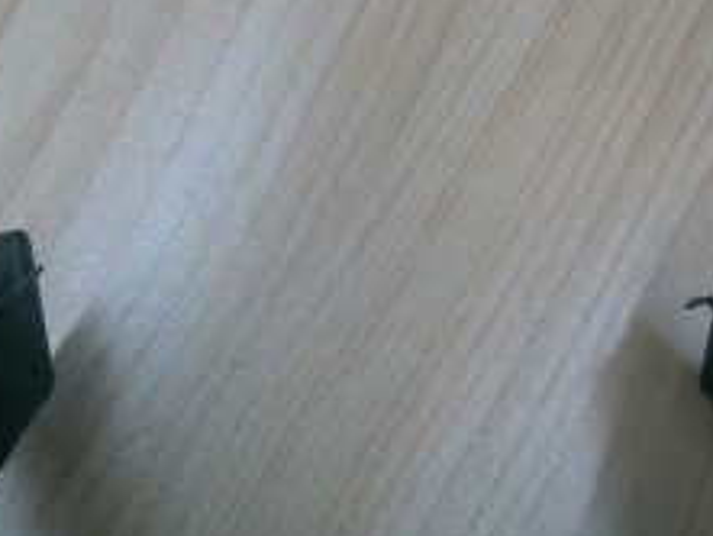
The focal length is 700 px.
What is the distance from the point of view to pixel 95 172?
0.107 meters

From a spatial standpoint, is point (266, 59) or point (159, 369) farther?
point (266, 59)

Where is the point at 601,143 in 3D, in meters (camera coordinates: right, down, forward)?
(0.039, -0.020, 0.113)

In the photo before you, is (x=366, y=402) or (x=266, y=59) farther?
(x=266, y=59)

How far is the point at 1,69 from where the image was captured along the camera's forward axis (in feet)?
0.376

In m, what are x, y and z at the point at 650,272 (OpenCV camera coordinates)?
(0.043, 0.001, 0.104)

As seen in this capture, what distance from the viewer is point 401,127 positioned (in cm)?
11.3

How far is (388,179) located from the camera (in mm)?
109

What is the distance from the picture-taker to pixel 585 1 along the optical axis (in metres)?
0.125

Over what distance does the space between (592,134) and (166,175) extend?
0.222 feet

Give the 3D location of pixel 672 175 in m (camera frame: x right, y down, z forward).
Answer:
(0.049, -0.014, 0.111)

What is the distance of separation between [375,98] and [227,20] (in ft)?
0.099

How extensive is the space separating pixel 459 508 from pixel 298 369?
2.8cm

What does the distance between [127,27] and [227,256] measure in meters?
0.048

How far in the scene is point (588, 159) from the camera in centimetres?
11.2

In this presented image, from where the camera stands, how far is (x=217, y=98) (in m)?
0.114

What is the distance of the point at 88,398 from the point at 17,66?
0.060 metres

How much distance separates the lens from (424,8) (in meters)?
0.123

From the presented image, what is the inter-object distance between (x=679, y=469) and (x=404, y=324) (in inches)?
1.59

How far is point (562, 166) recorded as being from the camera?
0.111m
